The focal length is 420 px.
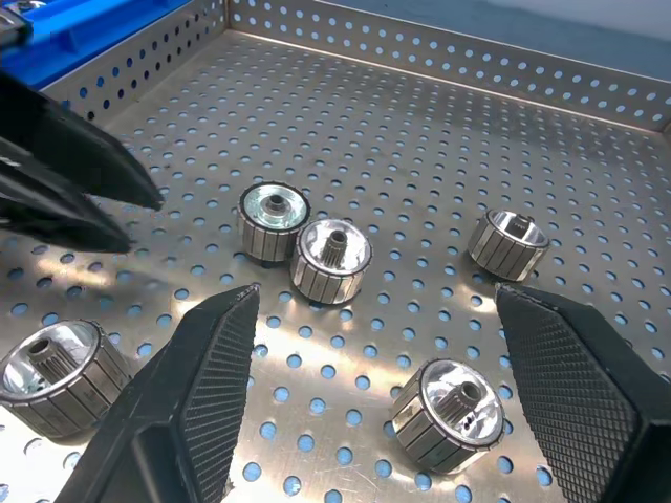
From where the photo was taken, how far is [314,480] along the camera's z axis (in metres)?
0.16

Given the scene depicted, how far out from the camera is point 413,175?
30.5 centimetres

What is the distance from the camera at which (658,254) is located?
282 mm

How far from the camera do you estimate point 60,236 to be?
0.530ft

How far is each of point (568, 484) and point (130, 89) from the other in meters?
0.34

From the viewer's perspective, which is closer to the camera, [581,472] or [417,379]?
[581,472]

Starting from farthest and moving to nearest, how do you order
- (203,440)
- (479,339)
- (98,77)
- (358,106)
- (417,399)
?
1. (358,106)
2. (98,77)
3. (479,339)
4. (417,399)
5. (203,440)

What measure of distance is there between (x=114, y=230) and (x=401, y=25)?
33.8 cm

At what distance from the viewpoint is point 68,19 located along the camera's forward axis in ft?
0.83

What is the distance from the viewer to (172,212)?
0.25 metres

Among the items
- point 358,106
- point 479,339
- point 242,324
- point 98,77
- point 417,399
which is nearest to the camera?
point 242,324

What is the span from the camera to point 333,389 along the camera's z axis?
18.3 centimetres

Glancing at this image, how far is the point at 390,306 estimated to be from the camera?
218 millimetres

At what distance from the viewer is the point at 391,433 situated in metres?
0.17

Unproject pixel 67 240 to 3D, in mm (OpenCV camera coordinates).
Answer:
(-105, -4, 165)

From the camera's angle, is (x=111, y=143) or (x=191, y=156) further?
(x=191, y=156)

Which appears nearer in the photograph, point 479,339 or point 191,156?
point 479,339

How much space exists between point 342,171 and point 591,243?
178mm

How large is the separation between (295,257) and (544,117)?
1.046 feet

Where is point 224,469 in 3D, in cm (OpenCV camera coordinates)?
(-1.9, 4.0, 7.5)

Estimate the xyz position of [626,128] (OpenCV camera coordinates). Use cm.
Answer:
(29.2, -12.1, 40.3)

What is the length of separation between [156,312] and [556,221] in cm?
26.4

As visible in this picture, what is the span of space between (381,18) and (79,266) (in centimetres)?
33.7
